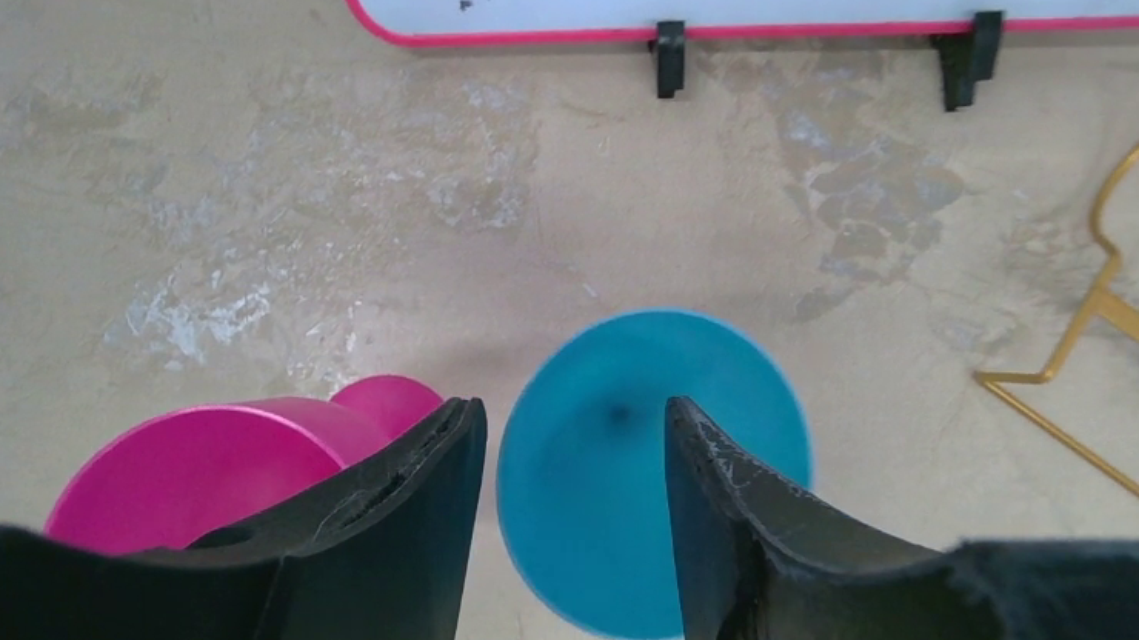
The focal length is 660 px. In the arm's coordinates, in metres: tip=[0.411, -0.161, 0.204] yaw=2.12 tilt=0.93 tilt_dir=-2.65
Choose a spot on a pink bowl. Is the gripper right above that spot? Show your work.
Pink bowl: at (142, 474)
Going straight down, the gripper lands at: (570, 405)
Gap right in the picture ≈ -0.113 m
Gap up in the picture ≈ -0.019 m
Picture right, in the arm's axes = (cos(yaw), sin(yaw)) = (cos(2.12), sin(2.12)) = (-0.522, 0.853)
Picture up, in the arm's axes = (-sin(yaw), cos(yaw)) = (-0.853, -0.522)
Move = gap right × picture right + gap up × picture up = -0.113 × (-0.522, 0.853) + (-0.019) × (-0.853, -0.522) = (0.075, -0.086) m
Target = tip + move = (0.411, -0.161) + (0.075, -0.086) = (0.486, -0.247) m
Distance to move = √(0.075² + (-0.086)²) = 0.114 m
Lined up (within 0.02 m)? 0.114 ≥ 0.02, so no
